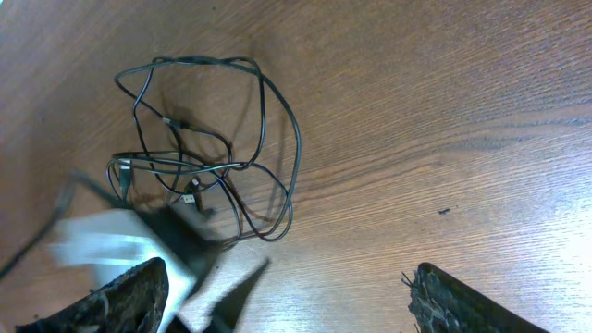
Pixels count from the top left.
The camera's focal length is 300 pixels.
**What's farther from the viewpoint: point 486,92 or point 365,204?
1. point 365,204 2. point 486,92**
1

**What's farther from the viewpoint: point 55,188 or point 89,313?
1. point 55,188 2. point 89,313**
1

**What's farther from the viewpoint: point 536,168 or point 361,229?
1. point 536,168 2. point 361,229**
2

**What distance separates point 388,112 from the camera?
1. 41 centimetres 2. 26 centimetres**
2

